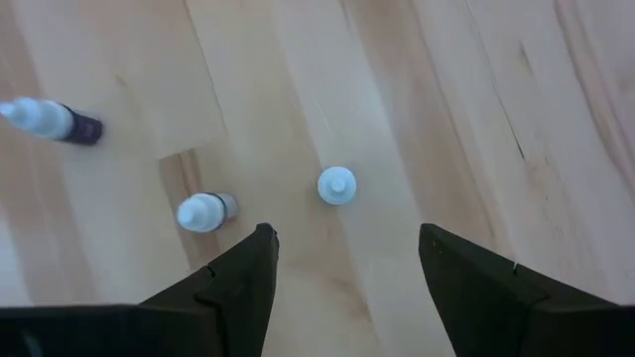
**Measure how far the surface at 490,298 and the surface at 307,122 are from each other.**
Approx. 135 mm

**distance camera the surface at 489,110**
Approx. 183 mm

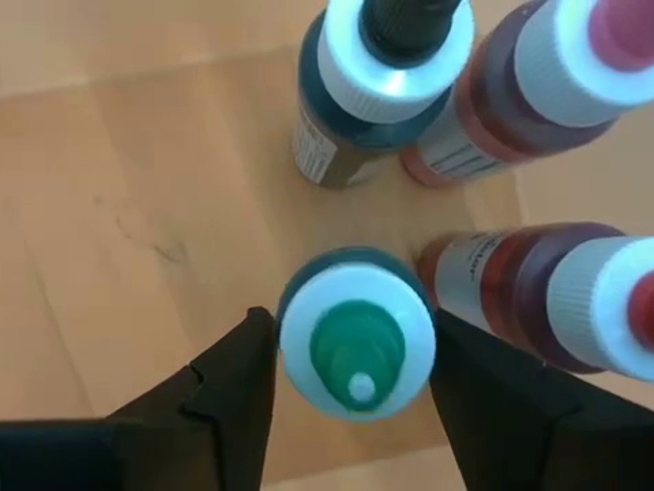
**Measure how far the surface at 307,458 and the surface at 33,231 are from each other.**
Approx. 134 mm

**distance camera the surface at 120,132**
Approx. 162 mm

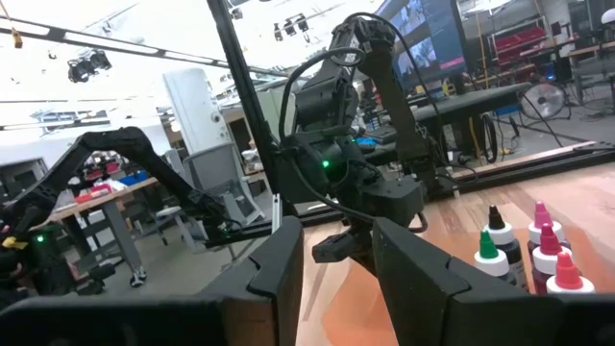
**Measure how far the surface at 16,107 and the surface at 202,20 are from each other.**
Approx. 2578 mm

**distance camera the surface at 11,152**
Approx. 3964 mm

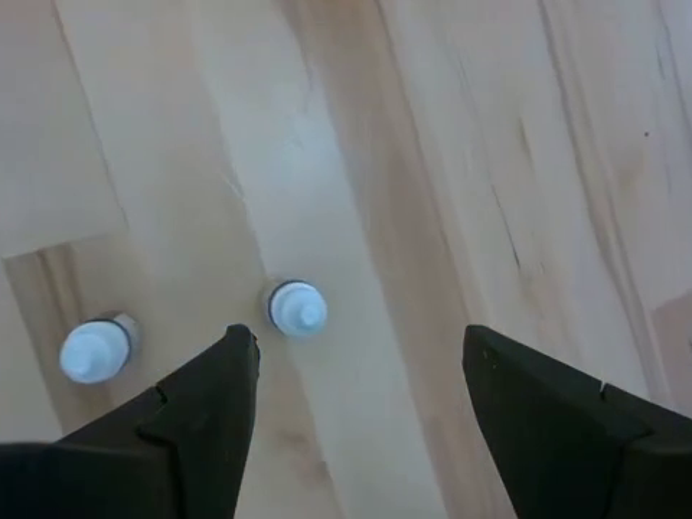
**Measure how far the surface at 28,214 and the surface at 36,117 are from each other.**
Approx. 35 mm

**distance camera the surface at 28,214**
Approx. 158 mm

